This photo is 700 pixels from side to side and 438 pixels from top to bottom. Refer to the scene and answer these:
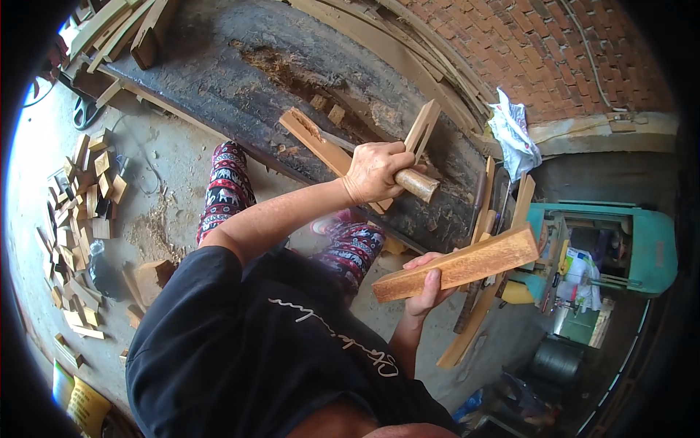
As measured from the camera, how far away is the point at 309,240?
1.143 m

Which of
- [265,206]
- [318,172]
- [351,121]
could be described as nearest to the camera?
[265,206]

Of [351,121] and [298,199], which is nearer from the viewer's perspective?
[298,199]

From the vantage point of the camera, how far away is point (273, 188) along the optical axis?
105.1cm

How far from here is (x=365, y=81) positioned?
1.565ft

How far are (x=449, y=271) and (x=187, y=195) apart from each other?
1122 mm

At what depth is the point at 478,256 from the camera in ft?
0.818

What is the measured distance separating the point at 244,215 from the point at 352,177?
0.547ft

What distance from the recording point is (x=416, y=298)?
320mm

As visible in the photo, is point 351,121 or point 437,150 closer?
point 437,150

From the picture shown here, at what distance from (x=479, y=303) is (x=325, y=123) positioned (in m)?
0.754

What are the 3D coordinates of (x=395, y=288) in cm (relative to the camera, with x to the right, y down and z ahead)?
(7.7, 11.5, 36.1)

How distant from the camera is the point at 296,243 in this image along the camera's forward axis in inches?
44.34

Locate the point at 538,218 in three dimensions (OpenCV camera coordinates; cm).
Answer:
(154.1, -1.4, 136.3)

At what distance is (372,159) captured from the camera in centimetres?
29.7

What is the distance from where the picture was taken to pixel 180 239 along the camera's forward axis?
87.8cm

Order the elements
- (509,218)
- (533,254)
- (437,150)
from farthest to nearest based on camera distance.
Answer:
1. (509,218)
2. (437,150)
3. (533,254)

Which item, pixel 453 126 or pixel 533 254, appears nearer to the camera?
pixel 533 254

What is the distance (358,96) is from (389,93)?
8.3 cm

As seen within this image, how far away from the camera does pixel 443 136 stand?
583mm

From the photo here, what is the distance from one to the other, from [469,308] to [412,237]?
34.2 centimetres

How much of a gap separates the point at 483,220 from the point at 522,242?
50.1 cm

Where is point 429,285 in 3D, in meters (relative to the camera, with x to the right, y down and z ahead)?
(0.111, 0.091, 0.292)
